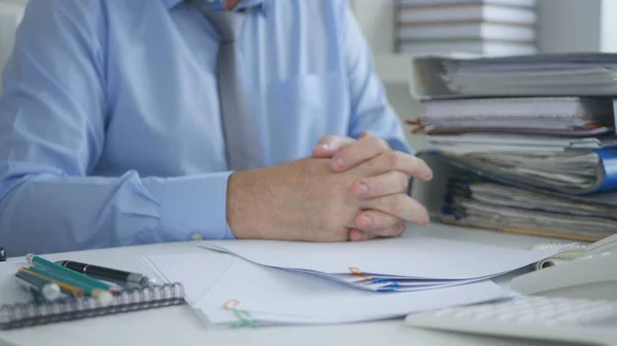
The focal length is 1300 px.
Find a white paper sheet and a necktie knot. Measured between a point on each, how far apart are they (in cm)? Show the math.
White paper sheet: at (302, 294), depth ~ 106.4 cm
Necktie knot: at (225, 24), depth ~ 169.2 cm
Gap in the image plane ~ 31.1 cm
Depth gap = 169.2 - 106.4 = 62.8 cm
Straight-line distance = sqrt(gap in the image plane**2 + depth gap**2) = sqrt(31.1**2 + 62.8**2) = 70.1 cm
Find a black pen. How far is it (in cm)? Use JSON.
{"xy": [108, 273], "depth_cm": 106.7}
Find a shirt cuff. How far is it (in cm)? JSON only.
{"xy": [195, 207], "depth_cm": 143.1}
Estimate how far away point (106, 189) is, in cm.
146.0
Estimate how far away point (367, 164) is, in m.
1.448
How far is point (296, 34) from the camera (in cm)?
178.9
